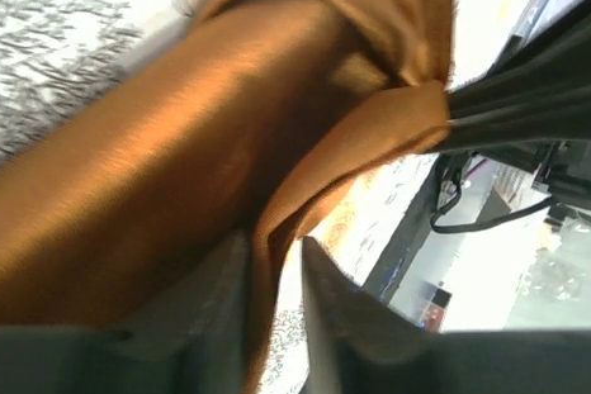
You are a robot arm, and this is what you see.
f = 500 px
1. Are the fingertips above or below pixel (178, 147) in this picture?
below
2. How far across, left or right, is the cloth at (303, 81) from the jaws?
right: 0.8 centimetres
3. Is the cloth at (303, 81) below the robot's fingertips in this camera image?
no
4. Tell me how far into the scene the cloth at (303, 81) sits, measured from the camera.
about 13.3 centimetres
